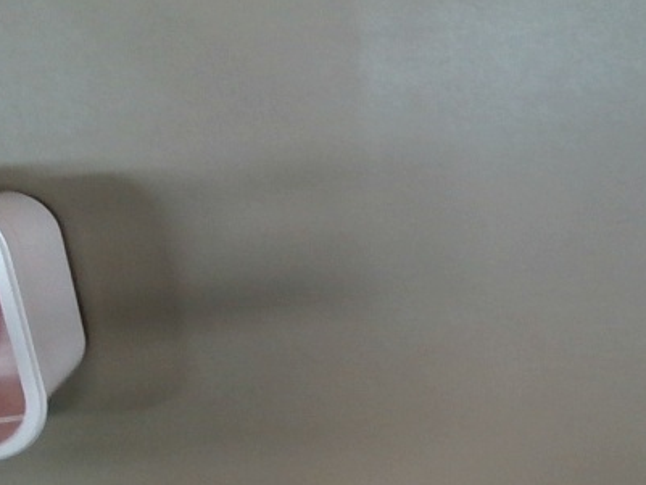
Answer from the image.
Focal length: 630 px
Looking at point (542,52) and point (137,352), the one further back is point (137,352).
The box near (34,361) lies at roughly 539 millimeters from the camera.
Point (128,458) sits 714 millimeters from the camera.
